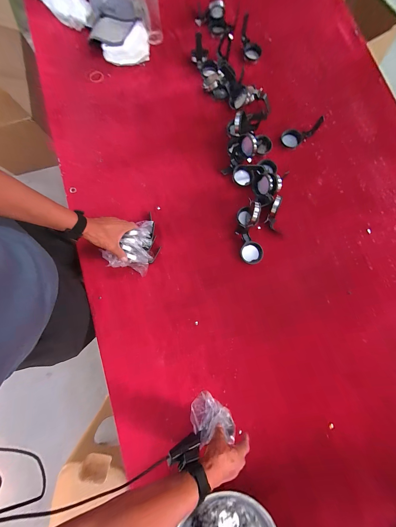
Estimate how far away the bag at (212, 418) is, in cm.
53.9
